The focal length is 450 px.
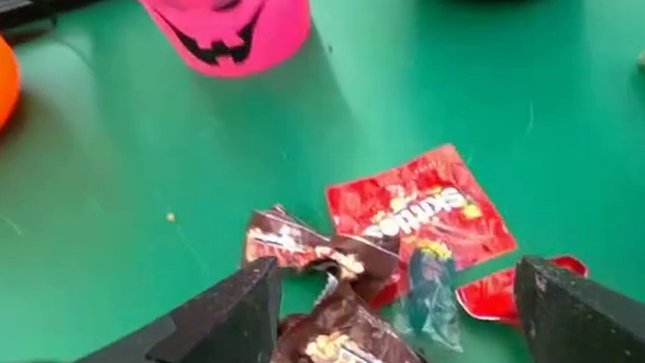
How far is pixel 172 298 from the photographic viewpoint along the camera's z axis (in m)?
0.251

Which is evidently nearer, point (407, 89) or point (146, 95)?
point (407, 89)

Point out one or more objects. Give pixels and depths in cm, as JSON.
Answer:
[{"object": "red shiny packet", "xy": [418, 214], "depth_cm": 24.6}]

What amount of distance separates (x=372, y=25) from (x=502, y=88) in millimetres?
120

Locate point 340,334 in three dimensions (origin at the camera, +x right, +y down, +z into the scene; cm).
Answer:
(0.8, 6.5, 18.8)

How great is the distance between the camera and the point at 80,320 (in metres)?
0.254

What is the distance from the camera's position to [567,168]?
9.84 inches

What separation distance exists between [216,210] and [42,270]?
11.0 centimetres

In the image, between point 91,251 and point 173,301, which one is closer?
point 173,301

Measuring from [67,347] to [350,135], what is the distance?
0.202m

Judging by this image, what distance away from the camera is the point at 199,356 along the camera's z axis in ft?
0.210

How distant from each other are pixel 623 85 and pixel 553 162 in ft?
0.264

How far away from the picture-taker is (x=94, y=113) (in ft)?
1.181

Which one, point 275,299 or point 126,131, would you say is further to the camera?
point 126,131

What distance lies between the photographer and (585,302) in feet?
0.248

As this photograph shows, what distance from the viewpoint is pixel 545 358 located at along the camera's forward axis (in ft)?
0.288

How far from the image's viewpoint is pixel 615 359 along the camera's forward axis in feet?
0.221

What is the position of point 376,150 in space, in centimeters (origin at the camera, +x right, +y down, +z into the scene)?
(3.5, -1.9, 28.5)
